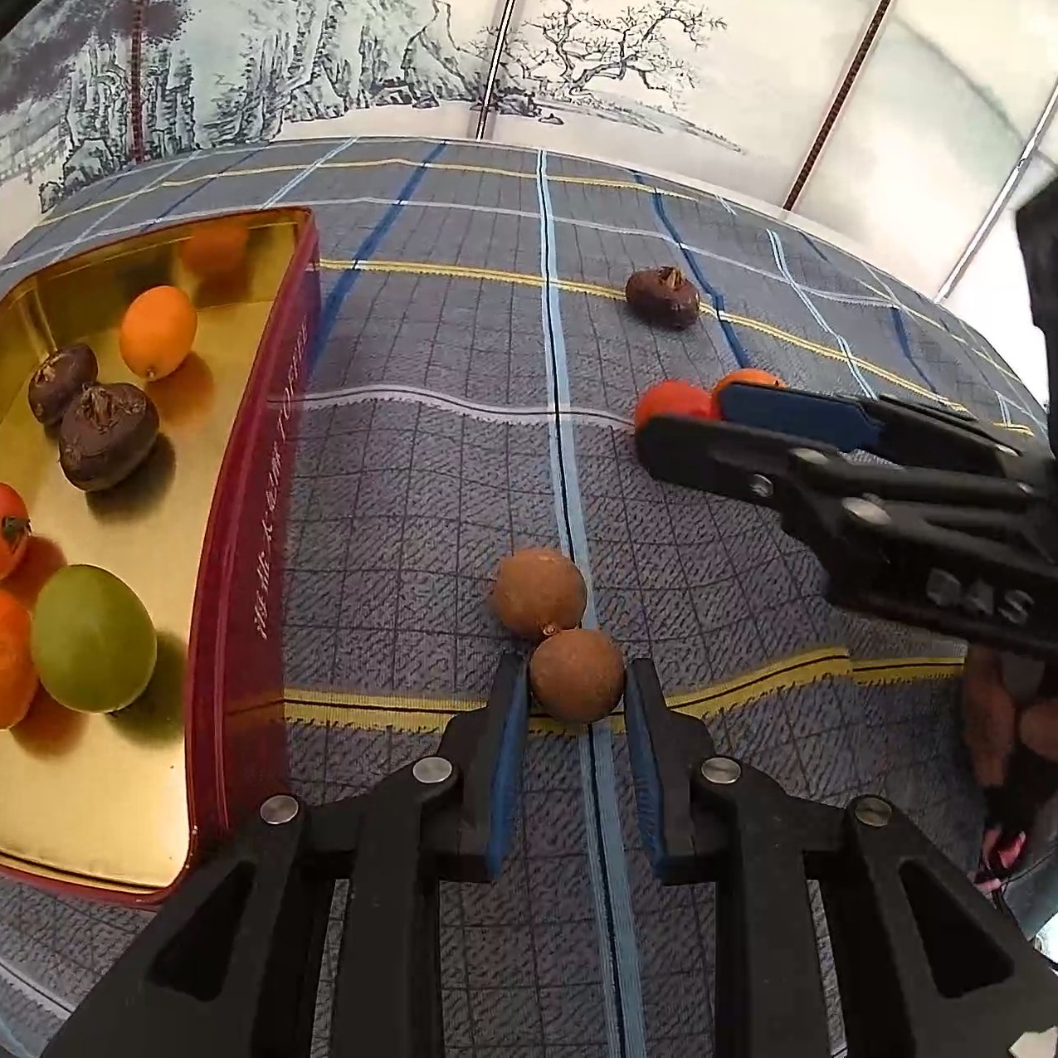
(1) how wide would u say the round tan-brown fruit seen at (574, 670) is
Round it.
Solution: 0.02 m
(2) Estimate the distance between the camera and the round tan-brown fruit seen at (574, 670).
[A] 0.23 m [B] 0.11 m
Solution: [B] 0.11 m
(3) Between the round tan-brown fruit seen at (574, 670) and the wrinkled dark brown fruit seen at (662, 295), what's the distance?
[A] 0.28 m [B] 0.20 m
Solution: [B] 0.20 m
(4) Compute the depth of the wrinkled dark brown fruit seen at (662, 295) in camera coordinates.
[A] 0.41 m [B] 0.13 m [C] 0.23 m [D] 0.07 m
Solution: [C] 0.23 m
